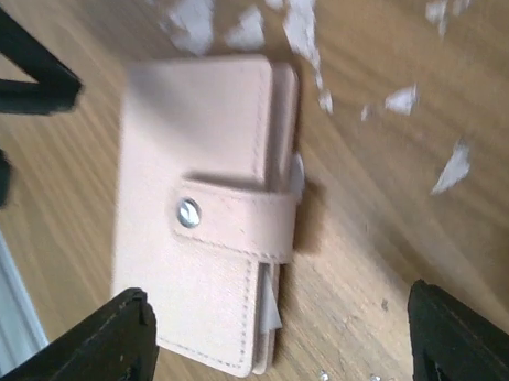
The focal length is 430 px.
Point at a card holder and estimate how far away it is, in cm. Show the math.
Location: (204, 235)
Opposite edges: (199, 360), (214, 58)
Size in pixels = sqrt((214 - 199)^2 + (360 - 58)^2) = 302 px
Physical size: about 10.4 cm
Depth = focal length * physical size / size in pixels = 430 * 10.4 / 302 = 14.8 cm
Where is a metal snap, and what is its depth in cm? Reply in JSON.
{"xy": [188, 210], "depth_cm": 14.5}
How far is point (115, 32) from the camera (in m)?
0.207
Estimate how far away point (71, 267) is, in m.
0.224
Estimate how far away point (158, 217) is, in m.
0.158
